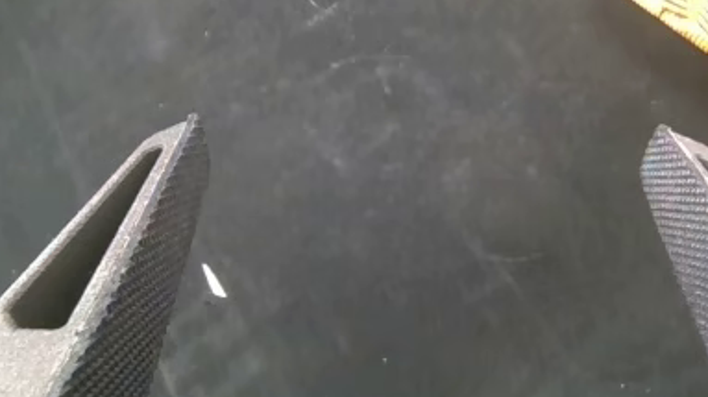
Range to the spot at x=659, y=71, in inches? 11.4
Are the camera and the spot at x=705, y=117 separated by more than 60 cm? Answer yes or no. no
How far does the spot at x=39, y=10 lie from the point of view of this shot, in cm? 43.0
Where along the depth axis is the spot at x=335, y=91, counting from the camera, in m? 0.336
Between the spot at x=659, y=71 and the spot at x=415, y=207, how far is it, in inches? 5.5
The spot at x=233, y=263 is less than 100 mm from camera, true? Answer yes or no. no
